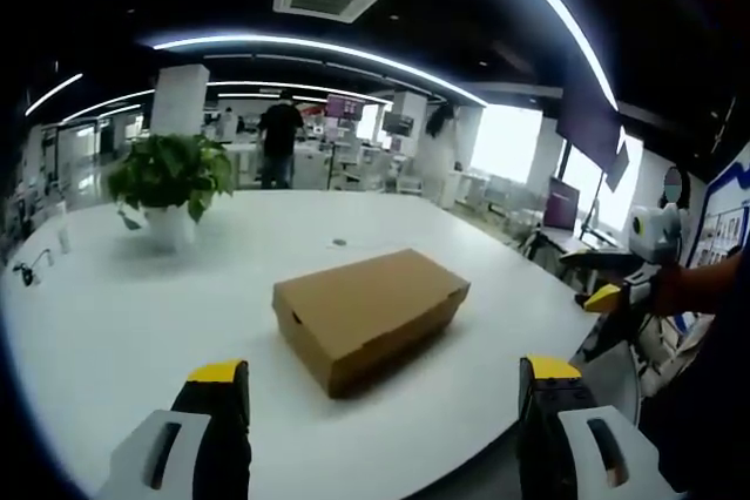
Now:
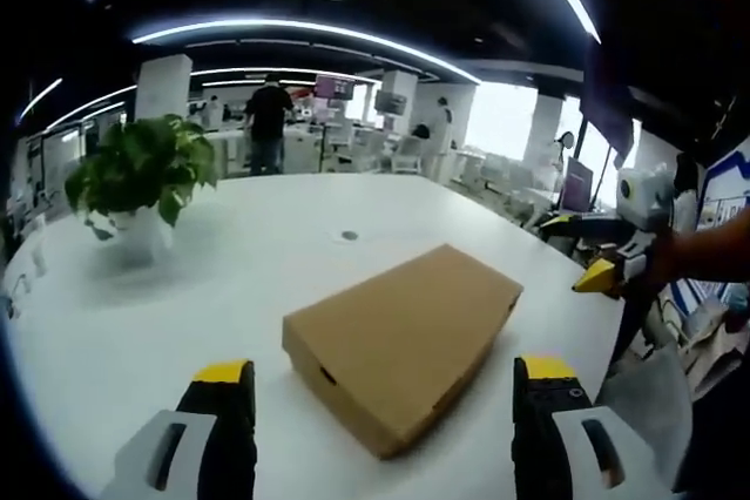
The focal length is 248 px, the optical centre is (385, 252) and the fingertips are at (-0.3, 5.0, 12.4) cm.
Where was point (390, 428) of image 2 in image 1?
[329, 350]
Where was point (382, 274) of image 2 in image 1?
[353, 263]
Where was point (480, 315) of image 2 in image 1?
[420, 296]
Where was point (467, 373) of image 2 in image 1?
[400, 334]
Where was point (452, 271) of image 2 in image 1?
[408, 266]
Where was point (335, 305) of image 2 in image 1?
[311, 279]
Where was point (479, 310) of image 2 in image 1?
[421, 293]
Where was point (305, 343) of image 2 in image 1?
[285, 298]
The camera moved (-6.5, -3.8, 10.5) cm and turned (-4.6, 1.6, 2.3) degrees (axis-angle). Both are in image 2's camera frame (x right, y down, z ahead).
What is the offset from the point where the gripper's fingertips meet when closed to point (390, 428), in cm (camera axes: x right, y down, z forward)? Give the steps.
In image 1: (329, 350)
Lens distortion: too large to triangulate
Depth ≈ 14.5 cm
Right of the camera ≈ 0.4 cm
Down from the camera ≈ 12.6 cm
From the fingertips = (right, down, depth) - fingertips = (0.4, 12.6, 14.5) - (-0.3, 5.0, 12.4) = (0.7, 7.6, 2.1) cm
Would closing now pinch that exact spot? no
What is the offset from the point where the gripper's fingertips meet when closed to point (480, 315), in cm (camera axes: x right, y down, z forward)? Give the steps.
In image 1: (420, 296)
Lens distortion: too large to triangulate
Depth ≈ 27.0 cm
Right of the camera ≈ 11.2 cm
Down from the camera ≈ 7.3 cm
From the fingertips = (right, down, depth) - fingertips = (11.2, 7.3, 27.0) - (-0.3, 5.0, 12.4) = (11.5, 2.3, 14.6) cm
Would closing now pinch that exact spot? no
